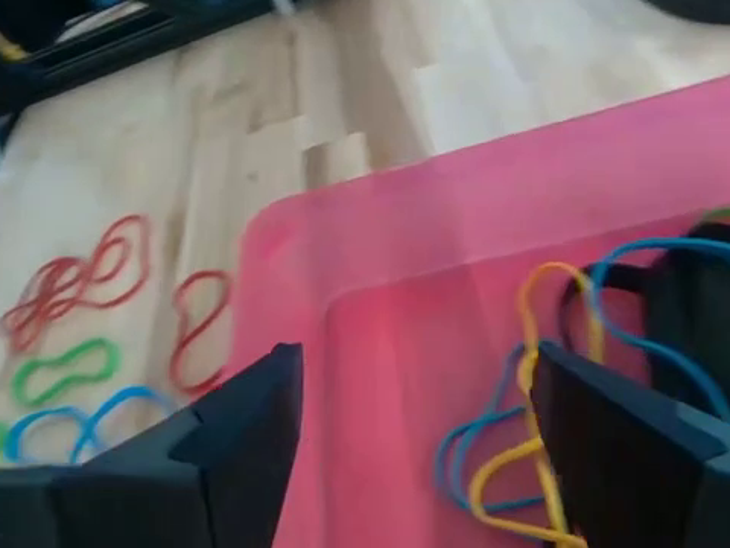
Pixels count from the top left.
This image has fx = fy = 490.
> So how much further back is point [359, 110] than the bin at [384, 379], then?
About 12.6 cm
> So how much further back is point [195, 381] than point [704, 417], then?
About 19.7 cm
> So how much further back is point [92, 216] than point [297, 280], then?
About 14.6 cm
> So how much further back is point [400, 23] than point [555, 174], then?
About 19.3 cm
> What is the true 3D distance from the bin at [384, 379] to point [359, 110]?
About 21.0 cm
